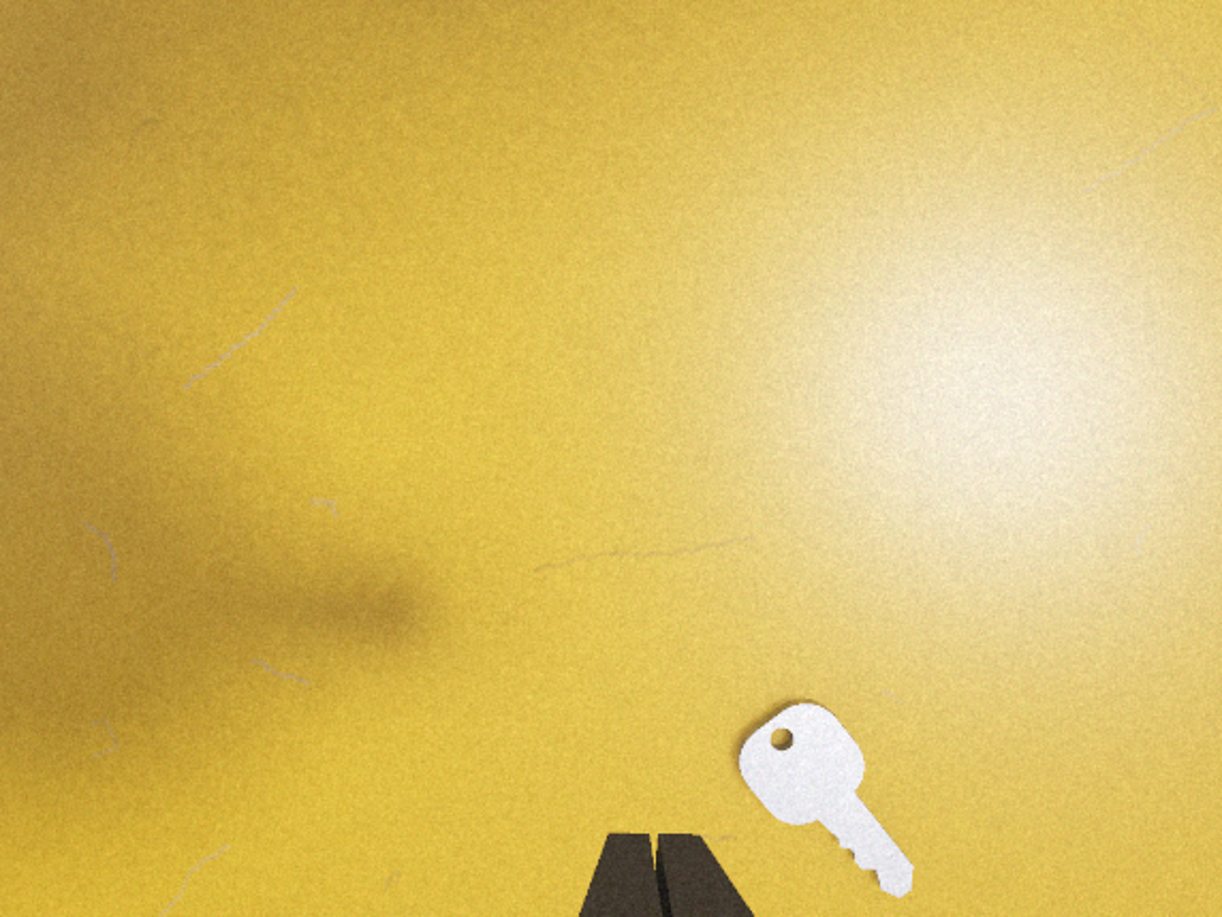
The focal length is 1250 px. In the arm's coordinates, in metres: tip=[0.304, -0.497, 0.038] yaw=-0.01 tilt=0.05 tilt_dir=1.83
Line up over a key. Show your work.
Key: pixel (821, 785)
Going straight down, the gripper lands at: (620, 645)
Offset right in the image ≈ 0.033 m
Offset up in the image ≈ -0.023 m
Image right, in the arm's axes = (cos(yaw), sin(yaw)) = (cos(-0.01), sin(-0.01)) = (1.000, -0.010)
Image up, in the arm's axes = (-sin(yaw), cos(yaw)) = (0.010, 1.000)
Move = offset right × image right + offset up × image up = 0.033 × (1.000, -0.010) + (-0.023) × (0.010, 1.000) = (0.033, -0.023) m
Target = tip + move = (0.304, -0.497) + (0.033, -0.023) = (0.337, -0.520) m
Length of the move = √(0.033² + (-0.023)²) = 0.040 m
Lined up before the move (within 0.02 m)? 0.040 ≥ 0.02, so no
